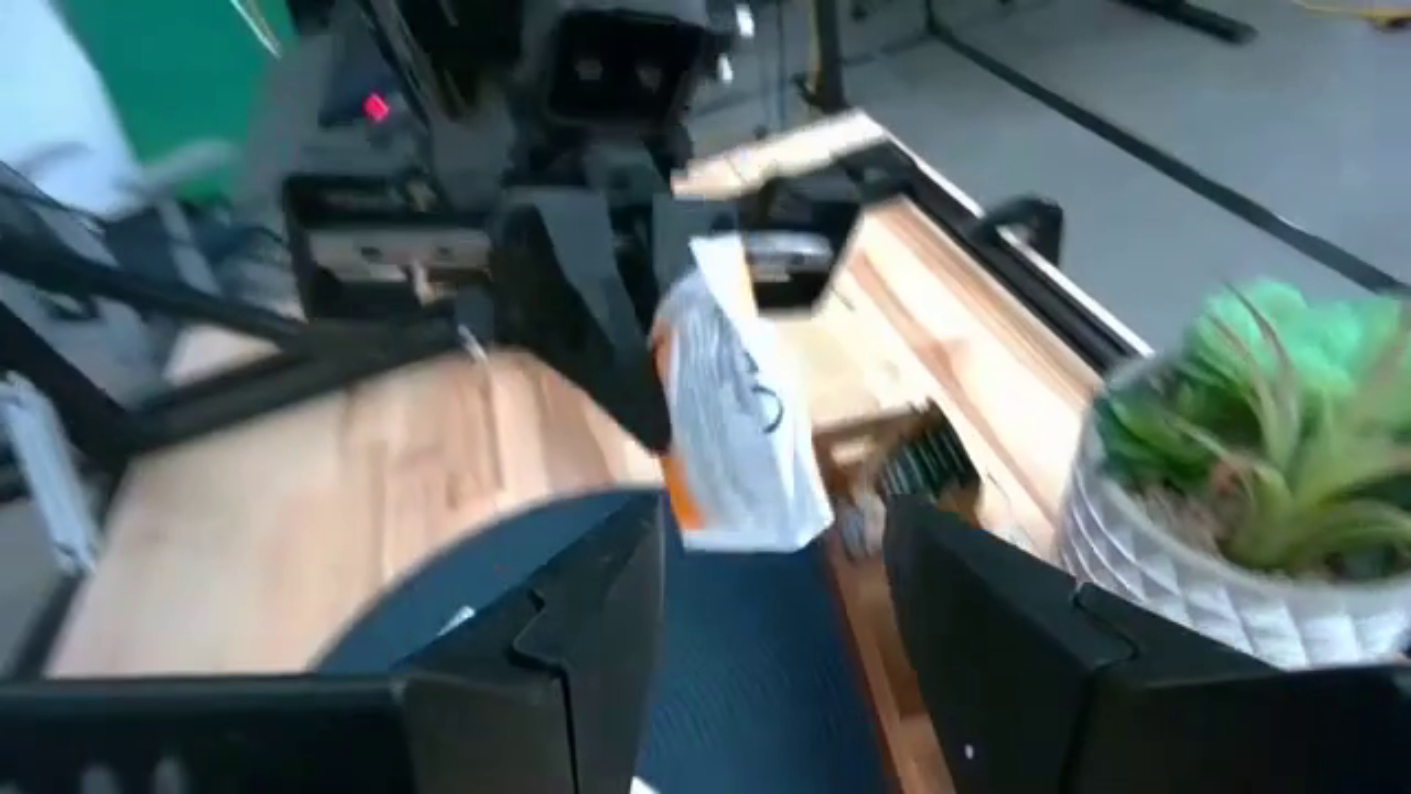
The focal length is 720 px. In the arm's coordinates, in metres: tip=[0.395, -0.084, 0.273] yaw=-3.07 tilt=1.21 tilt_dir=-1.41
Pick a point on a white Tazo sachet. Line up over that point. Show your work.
White Tazo sachet: at (741, 464)
Going straight down, the gripper lands: below the picture
Offset right in the picture ~ -0.011 m
Offset up in the picture ~ 0.037 m
Picture right, in the arm's axes = (cos(yaw), sin(yaw)) = (cos(-3.07), sin(-3.07)) = (-0.997, -0.072)
Picture up, in the arm's axes = (-sin(yaw), cos(yaw)) = (0.072, -0.997)
Move = offset right * picture right + offset up * picture up = -0.011 * (-0.997, -0.072) + 0.037 * (0.072, -0.997) = (0.014, -0.036) m
New position = tip + move = (0.395, -0.084) + (0.014, -0.036) = (0.409, -0.120) m
Distance to move = sqrt(0.014**2 + (-0.036)**2) = 0.039 m
Lined up to begin with (within 0.02 m)? 0.039 >= 0.02, so no
